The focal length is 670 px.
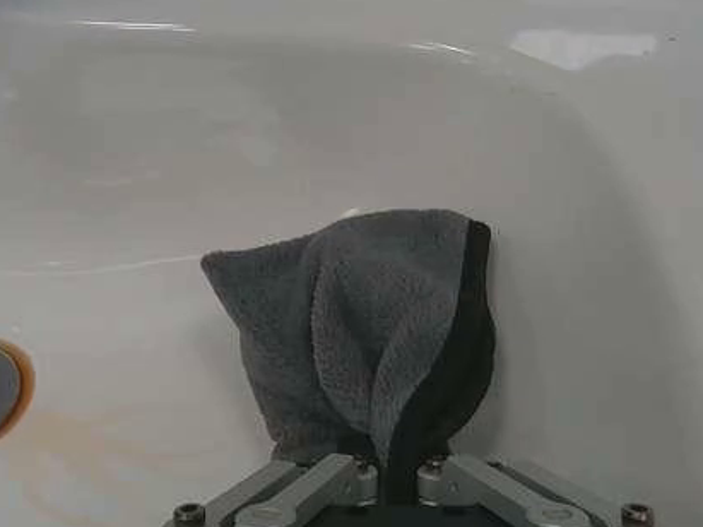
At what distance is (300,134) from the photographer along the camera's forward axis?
273mm

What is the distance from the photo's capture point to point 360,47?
0.848 ft

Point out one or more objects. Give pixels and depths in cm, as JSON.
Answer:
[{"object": "wet basin", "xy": [621, 136], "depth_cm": 21.7}]

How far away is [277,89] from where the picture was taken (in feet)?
0.87

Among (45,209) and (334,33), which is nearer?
(334,33)

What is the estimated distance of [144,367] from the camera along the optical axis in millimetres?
299

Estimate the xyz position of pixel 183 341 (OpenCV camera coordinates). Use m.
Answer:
(-0.076, 0.035, 0.300)

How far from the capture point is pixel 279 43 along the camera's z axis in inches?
10.20

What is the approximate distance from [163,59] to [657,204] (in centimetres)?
18.7

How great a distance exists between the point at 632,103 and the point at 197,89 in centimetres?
16.2

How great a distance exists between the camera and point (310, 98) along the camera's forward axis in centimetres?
26.5

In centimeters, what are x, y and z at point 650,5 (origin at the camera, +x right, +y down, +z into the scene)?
(11.8, -10.2, 26.4)

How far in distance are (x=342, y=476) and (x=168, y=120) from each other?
18.2cm

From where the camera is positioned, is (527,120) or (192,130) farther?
(192,130)

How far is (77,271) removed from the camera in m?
0.32

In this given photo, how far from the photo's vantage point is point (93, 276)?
0.32 meters

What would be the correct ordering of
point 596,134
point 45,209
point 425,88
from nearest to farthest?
point 596,134
point 425,88
point 45,209

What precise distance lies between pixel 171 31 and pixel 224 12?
23 mm
